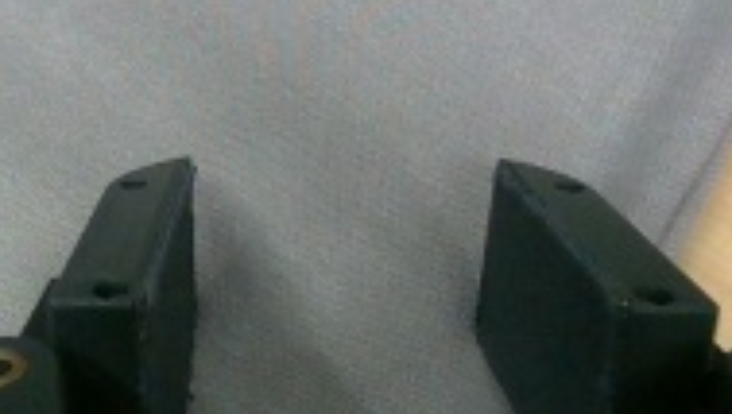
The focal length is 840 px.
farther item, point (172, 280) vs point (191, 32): point (191, 32)
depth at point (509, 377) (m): 0.089
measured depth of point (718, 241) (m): 0.121
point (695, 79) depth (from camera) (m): 0.122
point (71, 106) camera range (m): 0.116
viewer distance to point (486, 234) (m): 0.104
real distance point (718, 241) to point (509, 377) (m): 0.048
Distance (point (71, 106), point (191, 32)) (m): 0.020
